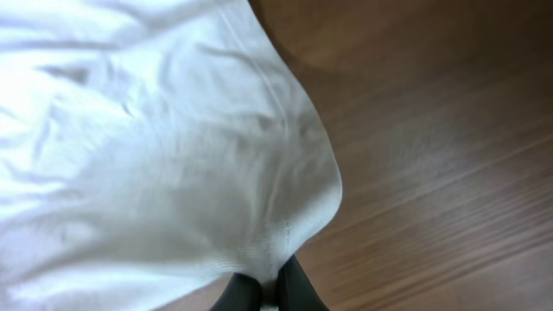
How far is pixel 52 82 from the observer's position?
256 mm

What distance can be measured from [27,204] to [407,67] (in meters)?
0.41

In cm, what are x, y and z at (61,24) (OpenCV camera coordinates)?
(-18.4, -11.3, 24.1)

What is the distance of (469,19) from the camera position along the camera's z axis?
0.25 m

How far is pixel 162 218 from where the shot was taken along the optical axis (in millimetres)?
298

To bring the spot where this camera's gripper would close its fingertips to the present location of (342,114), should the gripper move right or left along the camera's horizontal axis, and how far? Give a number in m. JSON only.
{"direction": "right", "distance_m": 0.068}

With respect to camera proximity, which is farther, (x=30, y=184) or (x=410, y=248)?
(x=410, y=248)

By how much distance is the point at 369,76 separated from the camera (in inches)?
10.38

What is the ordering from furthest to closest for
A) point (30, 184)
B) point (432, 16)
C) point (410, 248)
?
1. point (410, 248)
2. point (30, 184)
3. point (432, 16)

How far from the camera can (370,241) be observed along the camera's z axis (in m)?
0.32

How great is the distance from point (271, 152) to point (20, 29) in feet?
0.81

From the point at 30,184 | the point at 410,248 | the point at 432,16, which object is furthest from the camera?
the point at 410,248

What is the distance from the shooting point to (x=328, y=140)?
281 millimetres

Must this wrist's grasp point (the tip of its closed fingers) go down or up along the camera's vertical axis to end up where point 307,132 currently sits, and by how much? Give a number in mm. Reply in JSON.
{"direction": "up", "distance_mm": 56}

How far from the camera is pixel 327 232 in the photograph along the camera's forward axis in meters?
0.32

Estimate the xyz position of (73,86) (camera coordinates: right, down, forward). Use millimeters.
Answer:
(-186, -63, 257)

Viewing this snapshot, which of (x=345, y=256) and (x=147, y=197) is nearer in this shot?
(x=147, y=197)

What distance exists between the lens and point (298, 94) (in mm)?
264

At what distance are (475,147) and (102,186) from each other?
39.1cm

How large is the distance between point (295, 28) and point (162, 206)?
8.65 inches

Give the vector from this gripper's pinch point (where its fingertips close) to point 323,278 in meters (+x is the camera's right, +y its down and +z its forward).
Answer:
(0.061, 0.116, 0.245)

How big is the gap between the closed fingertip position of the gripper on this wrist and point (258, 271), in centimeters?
2.0

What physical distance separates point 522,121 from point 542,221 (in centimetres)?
13.2

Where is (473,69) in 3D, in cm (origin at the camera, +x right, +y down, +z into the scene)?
(19.0, -8.1, 26.4)

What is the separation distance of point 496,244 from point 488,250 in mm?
12

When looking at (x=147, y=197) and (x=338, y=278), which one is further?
(x=338, y=278)

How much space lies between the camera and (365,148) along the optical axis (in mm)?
287
